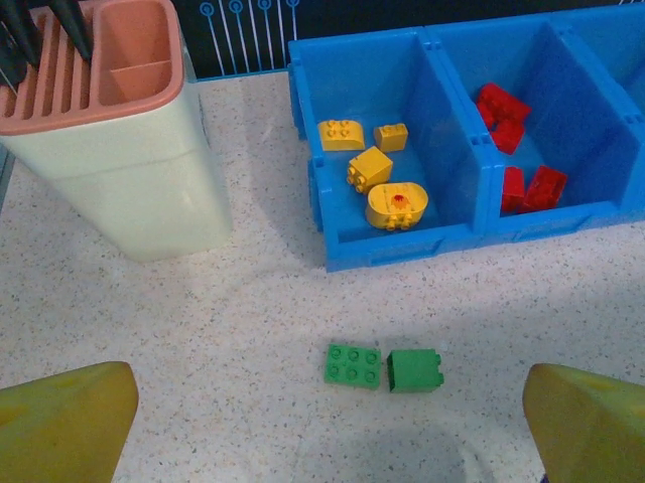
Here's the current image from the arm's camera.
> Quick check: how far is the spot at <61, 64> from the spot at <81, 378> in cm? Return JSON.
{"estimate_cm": 27.3}
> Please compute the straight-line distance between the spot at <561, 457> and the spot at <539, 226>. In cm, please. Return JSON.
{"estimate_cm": 34.8}
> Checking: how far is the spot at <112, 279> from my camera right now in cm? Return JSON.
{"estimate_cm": 40.9}
